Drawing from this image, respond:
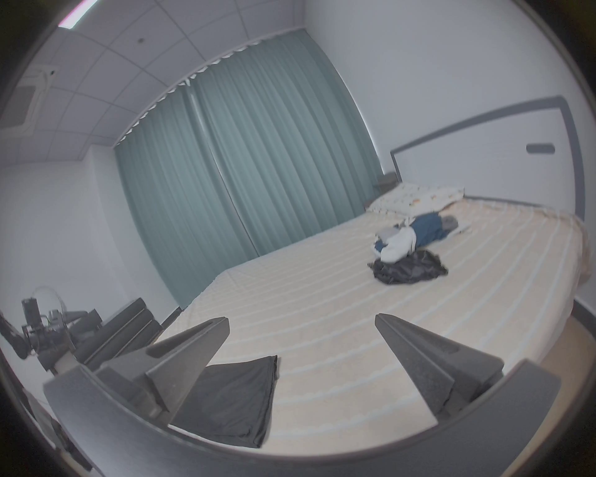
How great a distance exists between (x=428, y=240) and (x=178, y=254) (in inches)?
99.11

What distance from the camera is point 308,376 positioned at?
30.3 centimetres

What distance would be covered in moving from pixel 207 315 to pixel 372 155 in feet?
6.754

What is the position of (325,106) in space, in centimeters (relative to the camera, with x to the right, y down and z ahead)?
(30.1, -143.6, 142.7)

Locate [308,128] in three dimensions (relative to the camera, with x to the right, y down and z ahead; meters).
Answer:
(0.116, -1.167, 1.501)

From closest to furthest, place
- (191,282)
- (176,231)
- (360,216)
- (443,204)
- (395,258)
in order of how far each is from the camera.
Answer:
(395,258), (443,204), (360,216), (176,231), (191,282)

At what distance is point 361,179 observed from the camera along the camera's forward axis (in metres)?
1.657

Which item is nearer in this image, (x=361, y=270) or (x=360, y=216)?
(x=361, y=270)

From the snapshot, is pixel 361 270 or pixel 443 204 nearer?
pixel 361 270

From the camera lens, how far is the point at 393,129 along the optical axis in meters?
1.096

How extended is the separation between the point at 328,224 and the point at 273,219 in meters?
0.611

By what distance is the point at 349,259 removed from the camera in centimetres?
76.2

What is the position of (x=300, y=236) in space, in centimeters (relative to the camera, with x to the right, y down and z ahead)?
(3.6, -3.2, 180.7)

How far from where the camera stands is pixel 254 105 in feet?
4.658

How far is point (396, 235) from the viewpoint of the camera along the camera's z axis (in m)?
0.575

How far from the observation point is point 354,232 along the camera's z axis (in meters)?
1.079

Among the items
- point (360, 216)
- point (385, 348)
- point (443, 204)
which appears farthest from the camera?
point (360, 216)

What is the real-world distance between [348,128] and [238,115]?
47.96 inches

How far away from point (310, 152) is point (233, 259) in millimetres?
1520

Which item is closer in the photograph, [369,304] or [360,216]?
[369,304]

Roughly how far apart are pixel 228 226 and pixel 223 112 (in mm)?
1328

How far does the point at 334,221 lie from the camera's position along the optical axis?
1767mm

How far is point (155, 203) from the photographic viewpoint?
168.1 cm
